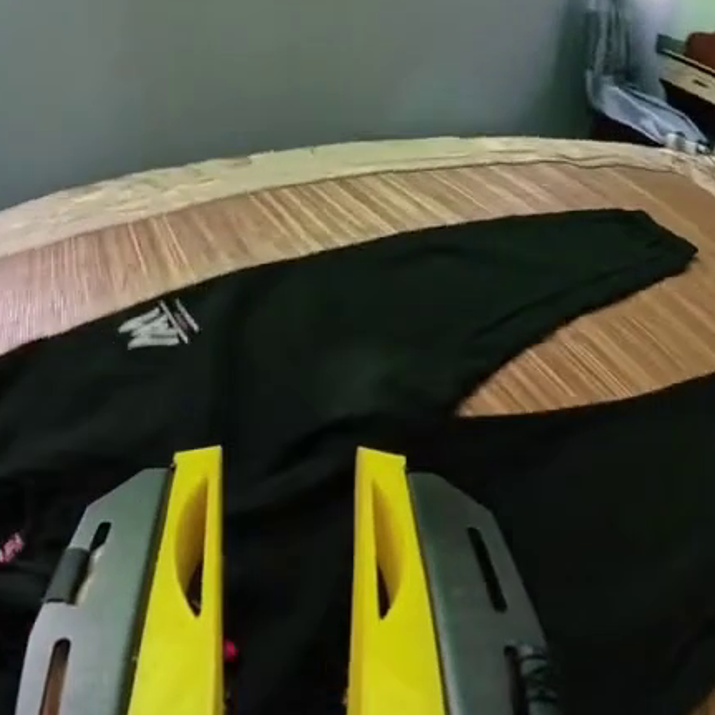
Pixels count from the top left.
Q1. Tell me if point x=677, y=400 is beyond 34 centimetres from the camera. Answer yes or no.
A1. yes

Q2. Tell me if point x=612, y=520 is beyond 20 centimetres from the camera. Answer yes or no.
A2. yes

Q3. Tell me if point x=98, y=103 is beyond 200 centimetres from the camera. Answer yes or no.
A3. no

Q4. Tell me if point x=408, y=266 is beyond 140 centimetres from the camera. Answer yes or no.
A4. no

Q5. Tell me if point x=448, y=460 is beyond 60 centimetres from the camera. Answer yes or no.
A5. no

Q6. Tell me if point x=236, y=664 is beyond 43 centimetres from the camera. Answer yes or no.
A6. no

